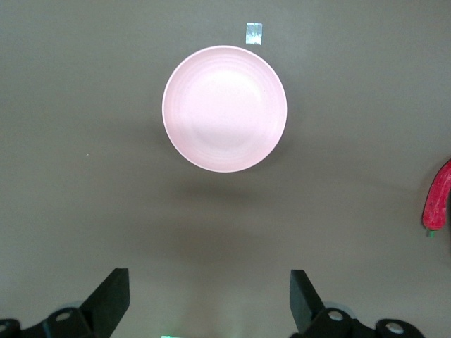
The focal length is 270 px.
Find the distance between the pink plate and the camera.
1: 44 centimetres 2: 11 centimetres 3: 5 centimetres 4: 22 centimetres
Answer:
1
How broad is the pink plate?
1: 9 centimetres 2: 20 centimetres
Answer:
2
